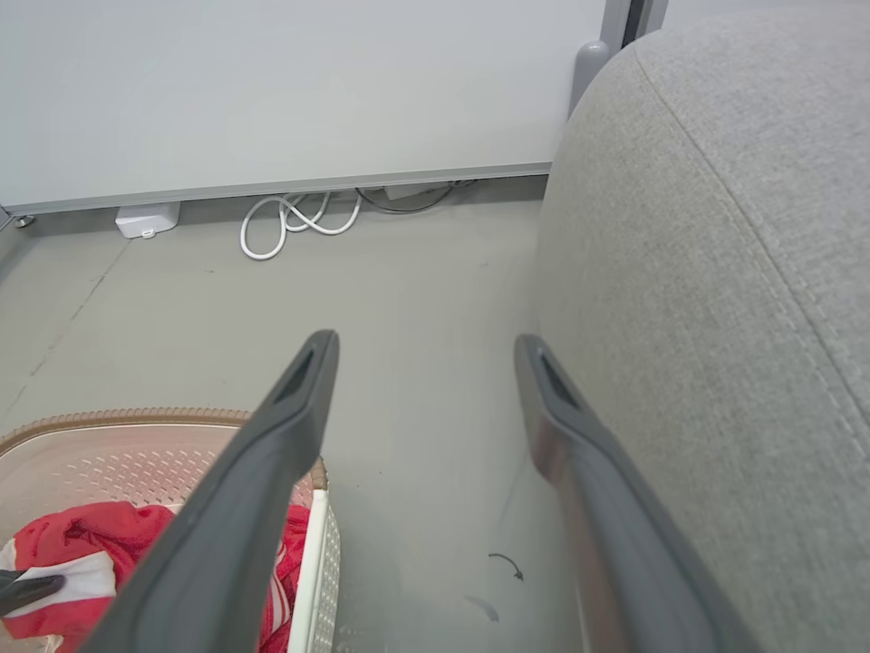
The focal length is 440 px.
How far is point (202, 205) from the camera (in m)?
0.805
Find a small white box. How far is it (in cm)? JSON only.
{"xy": [146, 219], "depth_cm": 74.4}
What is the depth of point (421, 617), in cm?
37.2
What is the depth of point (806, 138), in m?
0.171
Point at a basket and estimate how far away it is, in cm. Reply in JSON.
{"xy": [125, 418], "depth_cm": 33.6}
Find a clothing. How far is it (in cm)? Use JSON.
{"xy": [89, 535], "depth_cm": 29.9}
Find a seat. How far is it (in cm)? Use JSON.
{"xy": [804, 273], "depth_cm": 14.0}
